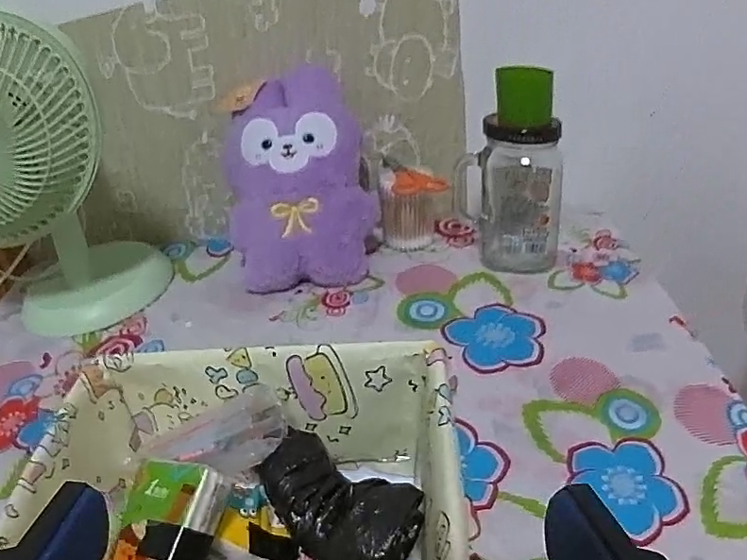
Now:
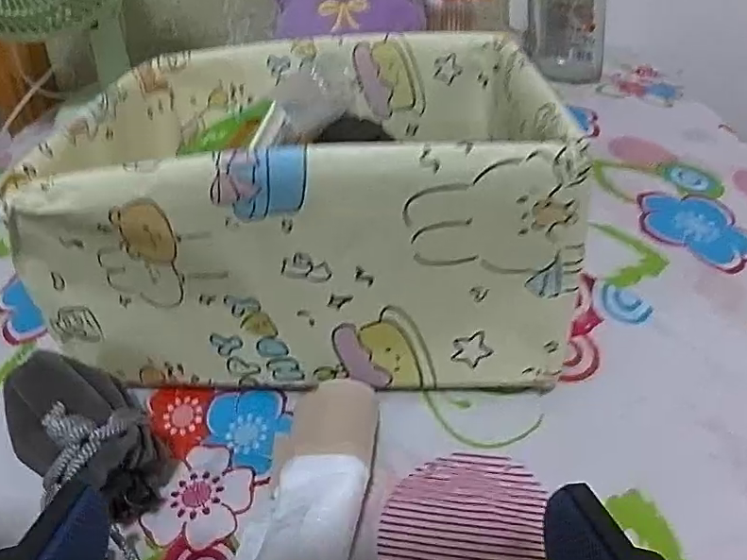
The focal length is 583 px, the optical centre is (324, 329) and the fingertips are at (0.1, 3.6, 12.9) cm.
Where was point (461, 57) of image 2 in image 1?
[391, 367]
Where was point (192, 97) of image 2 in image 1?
[139, 394]
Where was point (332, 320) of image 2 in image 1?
out of view
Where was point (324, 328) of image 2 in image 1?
out of view
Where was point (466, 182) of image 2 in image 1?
out of view
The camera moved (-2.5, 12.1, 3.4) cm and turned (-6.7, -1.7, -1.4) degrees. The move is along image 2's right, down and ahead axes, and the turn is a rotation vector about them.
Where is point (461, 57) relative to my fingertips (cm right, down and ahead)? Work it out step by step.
Match in image 1: (391, 367)
Lens distortion: too large to triangulate
Estimated depth ≈ 26.1 cm
Right of the camera ≈ 6.8 cm
Down from the camera ≈ -13.5 cm
From the fingertips = (right, down, depth) − fingertips = (6.8, -13.5, 26.1) − (0.1, 3.6, 12.9) = (6.7, -17.1, 13.2) cm
Would the fingertips close on that exact spot? no
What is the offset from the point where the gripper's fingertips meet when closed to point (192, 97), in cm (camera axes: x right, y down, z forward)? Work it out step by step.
Match in image 1: (139, 394)
Lens distortion: too large to triangulate
Estimated depth ≈ 29.0 cm
Right of the camera ≈ -7.1 cm
Down from the camera ≈ -12.5 cm
From the fingertips = (right, down, depth) − fingertips = (-7.1, -12.5, 29.0) − (0.1, 3.6, 12.9) = (-7.2, -16.1, 16.1) cm
Would the fingertips close on that exact spot? no
